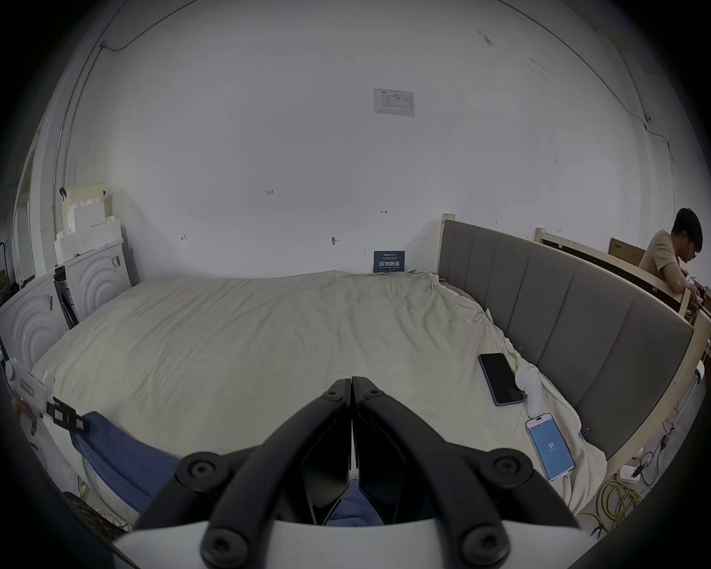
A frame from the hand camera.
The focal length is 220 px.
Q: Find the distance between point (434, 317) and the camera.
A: 686 mm
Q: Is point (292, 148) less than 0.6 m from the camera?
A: no
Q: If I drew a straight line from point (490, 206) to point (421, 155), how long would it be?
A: 535 mm
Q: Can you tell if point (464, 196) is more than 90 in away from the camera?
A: no
